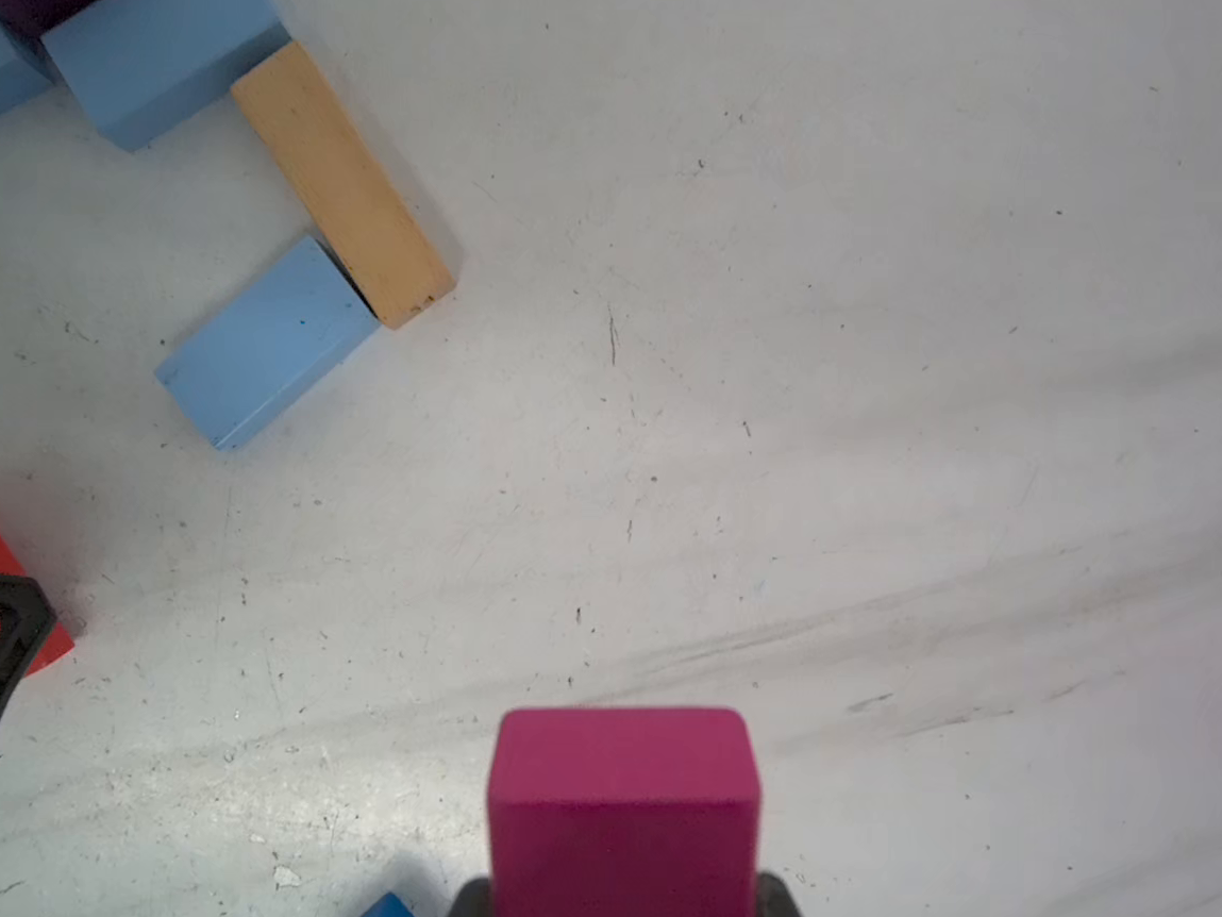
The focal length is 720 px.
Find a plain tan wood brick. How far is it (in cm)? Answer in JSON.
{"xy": [284, 97], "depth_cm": 20.5}
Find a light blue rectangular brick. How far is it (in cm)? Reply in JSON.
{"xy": [185, 26], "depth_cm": 20.1}
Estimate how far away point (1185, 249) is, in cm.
24.7
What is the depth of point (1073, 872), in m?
0.264
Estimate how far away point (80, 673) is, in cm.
22.7
